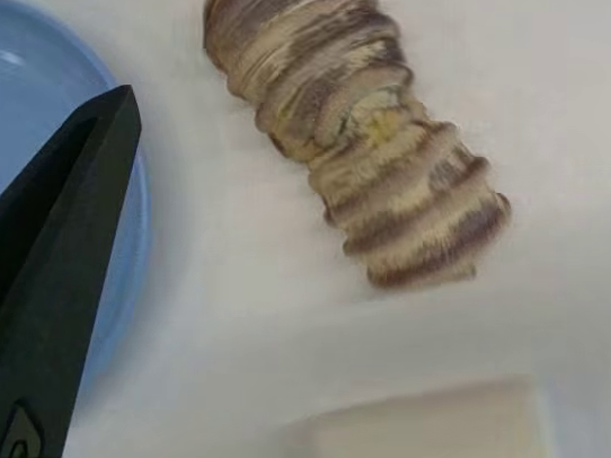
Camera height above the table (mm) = 310
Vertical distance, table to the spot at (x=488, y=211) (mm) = 30
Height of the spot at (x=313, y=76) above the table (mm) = 44
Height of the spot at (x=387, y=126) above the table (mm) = 45
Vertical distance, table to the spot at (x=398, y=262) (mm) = 34
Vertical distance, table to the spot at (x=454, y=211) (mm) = 39
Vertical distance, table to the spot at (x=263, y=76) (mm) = 39
